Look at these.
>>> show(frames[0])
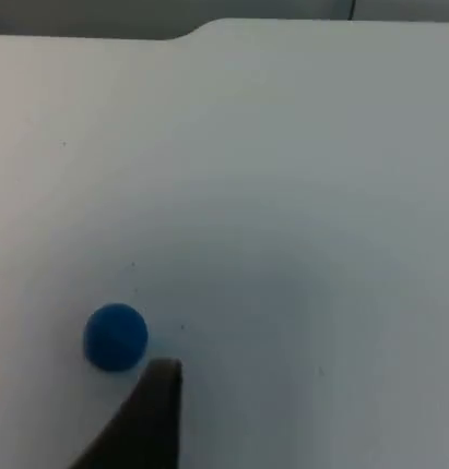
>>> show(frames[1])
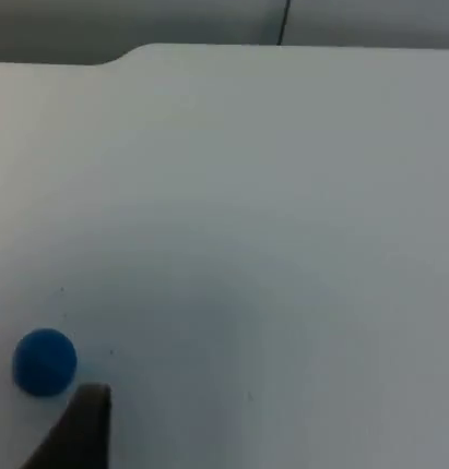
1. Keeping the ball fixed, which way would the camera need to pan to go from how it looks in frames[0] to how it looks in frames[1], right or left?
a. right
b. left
a. right
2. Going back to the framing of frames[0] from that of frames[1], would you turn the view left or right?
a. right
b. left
b. left
